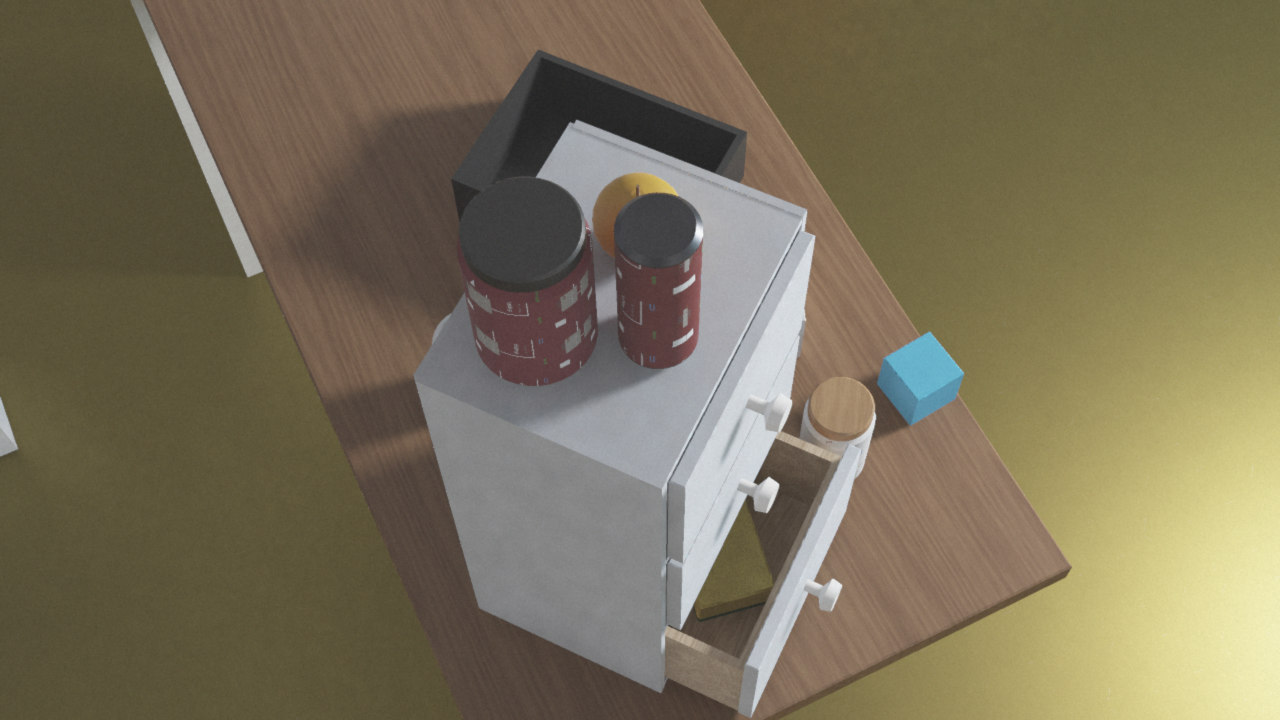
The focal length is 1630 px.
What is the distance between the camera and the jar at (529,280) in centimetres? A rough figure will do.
Around 95 centimeters
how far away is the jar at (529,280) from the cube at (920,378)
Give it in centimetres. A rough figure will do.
Around 63 centimeters
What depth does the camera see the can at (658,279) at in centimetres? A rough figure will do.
Around 97 centimeters
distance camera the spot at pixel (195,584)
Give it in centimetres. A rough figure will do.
Around 242 centimeters
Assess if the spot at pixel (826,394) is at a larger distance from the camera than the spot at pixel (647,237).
Yes
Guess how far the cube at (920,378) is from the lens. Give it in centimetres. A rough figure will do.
Around 149 centimeters
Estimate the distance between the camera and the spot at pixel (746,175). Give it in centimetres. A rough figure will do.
Around 166 centimeters
